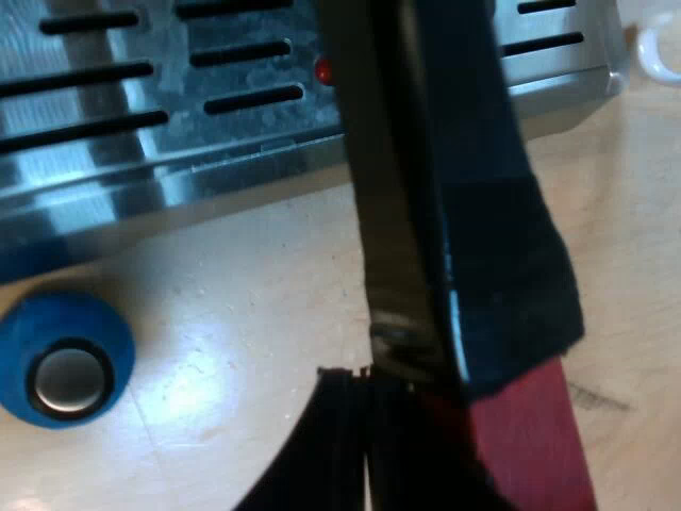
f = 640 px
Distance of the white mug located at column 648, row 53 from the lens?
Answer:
42.3 centimeters
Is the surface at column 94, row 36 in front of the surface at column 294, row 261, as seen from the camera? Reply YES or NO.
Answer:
YES
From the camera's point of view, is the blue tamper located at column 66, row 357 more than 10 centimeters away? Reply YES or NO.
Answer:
YES
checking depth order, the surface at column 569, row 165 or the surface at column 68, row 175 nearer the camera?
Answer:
The surface at column 68, row 175
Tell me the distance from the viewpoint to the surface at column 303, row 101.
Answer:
24.2 centimeters
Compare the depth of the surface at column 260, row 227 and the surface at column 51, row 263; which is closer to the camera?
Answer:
The surface at column 51, row 263
